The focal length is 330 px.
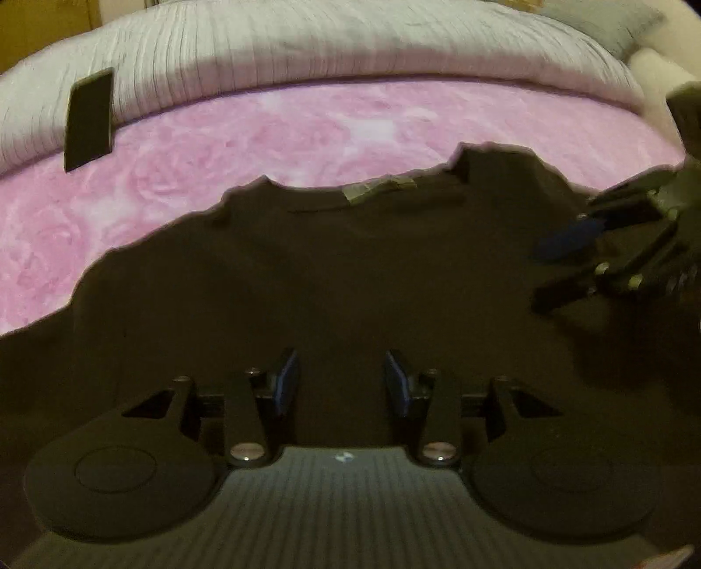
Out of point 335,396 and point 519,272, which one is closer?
point 335,396

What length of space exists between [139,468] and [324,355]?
0.11m

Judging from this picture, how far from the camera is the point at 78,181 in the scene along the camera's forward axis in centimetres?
25.7

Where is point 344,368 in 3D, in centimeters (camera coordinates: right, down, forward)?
(0.0, 4.0, 14.7)

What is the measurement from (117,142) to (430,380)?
421 millimetres

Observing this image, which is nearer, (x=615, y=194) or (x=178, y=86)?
(x=615, y=194)

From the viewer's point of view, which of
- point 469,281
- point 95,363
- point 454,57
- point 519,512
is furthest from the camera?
point 454,57

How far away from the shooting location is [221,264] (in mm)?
177

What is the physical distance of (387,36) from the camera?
369 millimetres

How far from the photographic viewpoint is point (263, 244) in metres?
0.19

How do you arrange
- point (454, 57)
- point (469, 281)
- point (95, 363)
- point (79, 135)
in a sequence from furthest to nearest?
1. point (454, 57)
2. point (79, 135)
3. point (469, 281)
4. point (95, 363)

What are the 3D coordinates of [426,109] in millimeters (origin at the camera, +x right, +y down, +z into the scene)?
(98, -209, 349)

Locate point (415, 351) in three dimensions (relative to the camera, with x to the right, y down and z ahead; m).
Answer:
(0.035, 0.034, 0.155)

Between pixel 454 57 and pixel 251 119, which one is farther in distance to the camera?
pixel 454 57

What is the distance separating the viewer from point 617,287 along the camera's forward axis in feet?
0.42

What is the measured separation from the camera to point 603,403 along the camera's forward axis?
0.399 feet

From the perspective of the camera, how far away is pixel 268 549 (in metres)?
0.04

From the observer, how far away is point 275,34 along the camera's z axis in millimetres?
337

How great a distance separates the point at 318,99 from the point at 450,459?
15.60 inches

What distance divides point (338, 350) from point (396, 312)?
0.04m

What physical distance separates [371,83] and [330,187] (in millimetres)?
269

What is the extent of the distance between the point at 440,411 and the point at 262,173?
0.23 m

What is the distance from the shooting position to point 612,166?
0.33 metres
